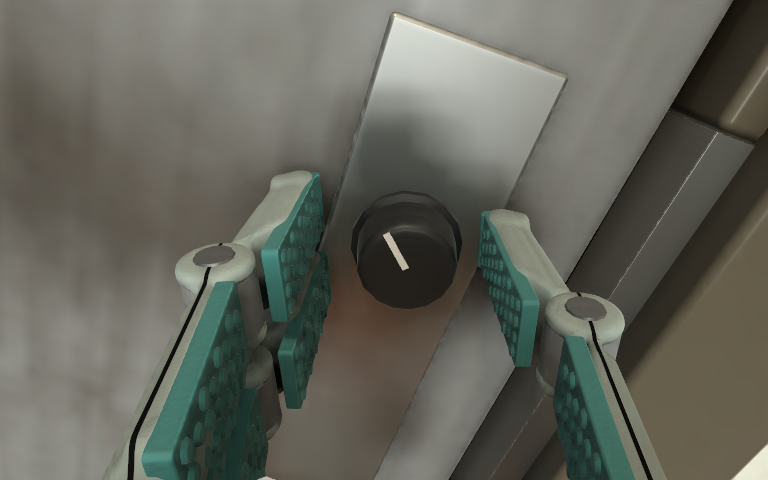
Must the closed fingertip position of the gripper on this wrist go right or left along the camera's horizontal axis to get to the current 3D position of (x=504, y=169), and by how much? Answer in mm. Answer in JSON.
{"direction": "right", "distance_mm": 29}

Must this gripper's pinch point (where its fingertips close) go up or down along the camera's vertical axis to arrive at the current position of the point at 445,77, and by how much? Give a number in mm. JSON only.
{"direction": "up", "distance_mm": 51}

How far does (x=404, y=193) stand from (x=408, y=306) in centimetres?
3.3

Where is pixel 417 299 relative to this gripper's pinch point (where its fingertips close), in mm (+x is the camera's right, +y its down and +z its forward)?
(5, 9, 6)

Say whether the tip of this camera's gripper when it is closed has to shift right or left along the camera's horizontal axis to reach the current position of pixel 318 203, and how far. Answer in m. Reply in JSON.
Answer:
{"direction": "left", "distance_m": 0.024}

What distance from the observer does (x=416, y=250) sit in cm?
13.1

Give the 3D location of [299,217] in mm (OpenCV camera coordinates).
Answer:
(-20, -5, 114)

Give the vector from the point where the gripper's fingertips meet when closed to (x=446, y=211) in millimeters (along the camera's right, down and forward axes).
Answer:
(13, -16, 9)

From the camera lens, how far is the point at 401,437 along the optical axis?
7.61 inches

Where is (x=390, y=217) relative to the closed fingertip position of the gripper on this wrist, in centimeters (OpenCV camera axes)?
(-0.3, -1.4, 0.1)

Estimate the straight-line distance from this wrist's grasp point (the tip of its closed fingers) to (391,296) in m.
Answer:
0.010

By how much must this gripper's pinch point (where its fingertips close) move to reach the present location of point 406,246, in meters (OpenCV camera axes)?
(0.001, -0.006, -0.002)

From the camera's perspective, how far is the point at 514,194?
0.476 ft

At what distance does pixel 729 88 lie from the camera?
119mm

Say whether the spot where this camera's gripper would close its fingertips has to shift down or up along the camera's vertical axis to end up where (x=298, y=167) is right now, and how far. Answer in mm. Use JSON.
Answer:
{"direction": "up", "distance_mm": 29}

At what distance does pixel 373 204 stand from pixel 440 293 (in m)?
0.032

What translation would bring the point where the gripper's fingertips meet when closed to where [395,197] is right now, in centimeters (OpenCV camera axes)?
(-0.2, -2.0, 0.7)

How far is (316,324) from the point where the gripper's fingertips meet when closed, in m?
0.028

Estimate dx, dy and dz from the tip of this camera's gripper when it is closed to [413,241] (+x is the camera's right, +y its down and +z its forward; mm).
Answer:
(3, -7, -3)

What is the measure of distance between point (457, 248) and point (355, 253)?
31mm
